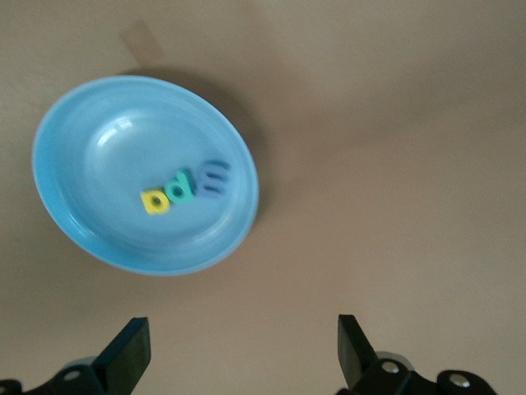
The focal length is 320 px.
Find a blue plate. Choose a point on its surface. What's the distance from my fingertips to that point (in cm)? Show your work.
Where the fingertips would meet: pixel (245, 321), depth ~ 16.4 cm
Blue plate: pixel (82, 140), depth ~ 28.2 cm
Forward = object depth - fingertip depth = 28.2 - 16.4 = 11.8 cm
Right of the fingertips ~ -15.3 cm
Down from the fingertips ~ -11.7 cm
Total distance = sqrt(forward**2 + right**2 + down**2) = sqrt(11.8**2 + (-15.3)**2 + (-11.7)**2) = 22.6 cm
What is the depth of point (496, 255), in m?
0.375
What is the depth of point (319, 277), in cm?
37.9
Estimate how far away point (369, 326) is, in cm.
42.3
